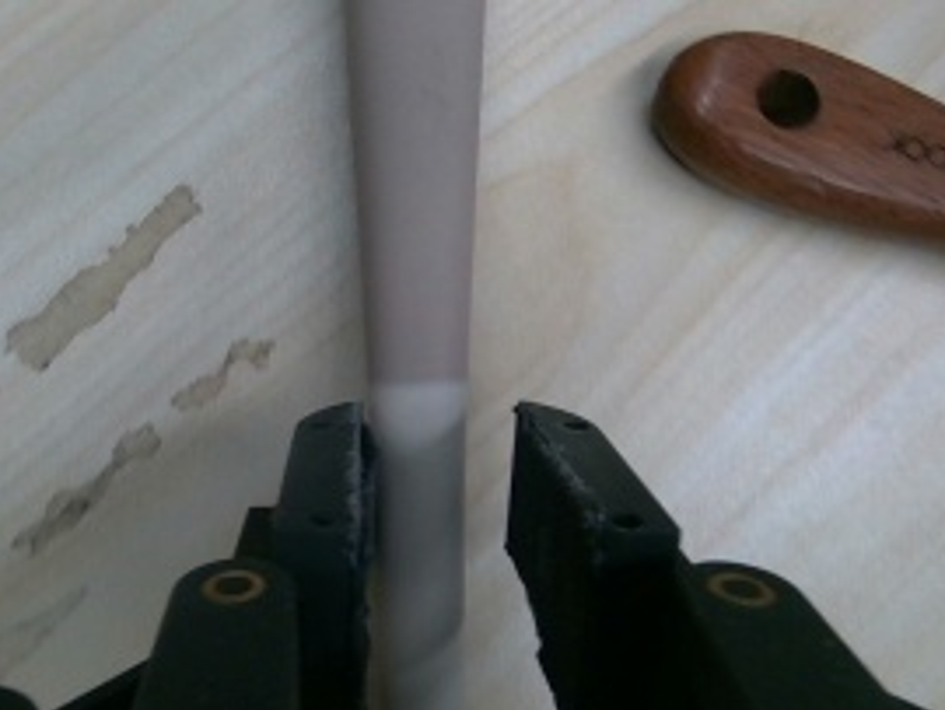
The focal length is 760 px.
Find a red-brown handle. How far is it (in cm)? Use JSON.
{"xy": [785, 120], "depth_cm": 11.4}
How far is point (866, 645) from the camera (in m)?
0.127
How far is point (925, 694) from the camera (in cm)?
12.7
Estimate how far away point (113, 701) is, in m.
0.067
